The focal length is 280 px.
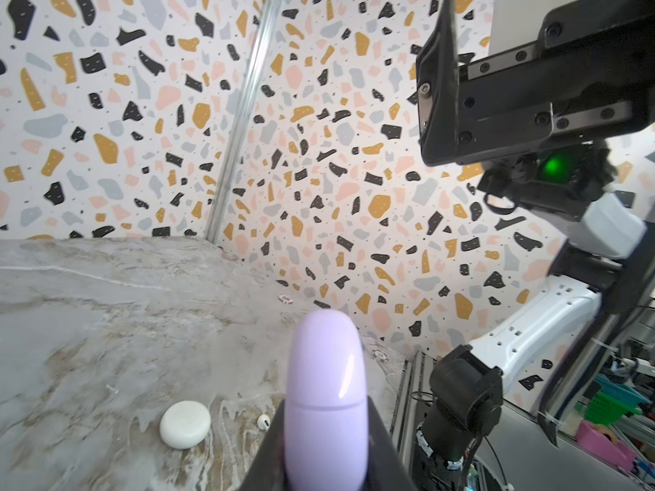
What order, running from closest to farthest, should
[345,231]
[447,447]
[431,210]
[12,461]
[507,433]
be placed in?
[12,461] → [447,447] → [507,433] → [431,210] → [345,231]

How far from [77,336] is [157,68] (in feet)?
1.791

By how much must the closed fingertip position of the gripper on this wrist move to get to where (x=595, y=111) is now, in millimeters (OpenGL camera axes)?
(156, 127, -73)

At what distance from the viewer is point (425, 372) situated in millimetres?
637

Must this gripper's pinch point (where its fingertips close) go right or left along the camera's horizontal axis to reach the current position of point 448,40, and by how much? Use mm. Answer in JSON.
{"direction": "right", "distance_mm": 56}

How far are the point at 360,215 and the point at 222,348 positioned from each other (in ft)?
1.615

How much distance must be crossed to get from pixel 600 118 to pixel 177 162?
818 mm

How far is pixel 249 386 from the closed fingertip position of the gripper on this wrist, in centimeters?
34.4

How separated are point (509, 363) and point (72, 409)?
19.87 inches

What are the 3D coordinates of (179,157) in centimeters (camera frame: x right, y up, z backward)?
(-39.6, 21.9, -74.2)

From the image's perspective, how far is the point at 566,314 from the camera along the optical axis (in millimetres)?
383

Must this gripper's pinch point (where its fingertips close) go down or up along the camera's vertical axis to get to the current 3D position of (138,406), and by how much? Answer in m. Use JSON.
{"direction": "down", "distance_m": 0.114}

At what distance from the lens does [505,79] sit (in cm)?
18.1

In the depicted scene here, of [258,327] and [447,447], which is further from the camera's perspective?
[258,327]

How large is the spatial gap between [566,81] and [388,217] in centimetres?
59.2

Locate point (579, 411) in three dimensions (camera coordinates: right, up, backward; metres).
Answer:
(0.566, -0.346, -0.609)

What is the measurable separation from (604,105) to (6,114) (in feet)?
2.451

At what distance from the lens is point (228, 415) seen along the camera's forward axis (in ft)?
1.090

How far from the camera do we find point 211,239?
92.1 centimetres

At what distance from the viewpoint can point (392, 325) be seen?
29.61 inches

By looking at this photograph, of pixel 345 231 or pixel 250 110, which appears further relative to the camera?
pixel 250 110

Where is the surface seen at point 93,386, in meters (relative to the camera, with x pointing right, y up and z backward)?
(-0.262, -0.148, -0.299)

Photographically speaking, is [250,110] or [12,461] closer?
[12,461]

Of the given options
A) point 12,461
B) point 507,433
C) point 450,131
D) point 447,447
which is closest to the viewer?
point 450,131

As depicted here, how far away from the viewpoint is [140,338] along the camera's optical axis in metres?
0.390

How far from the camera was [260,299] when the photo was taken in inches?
25.39

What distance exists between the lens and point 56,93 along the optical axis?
49.2 cm
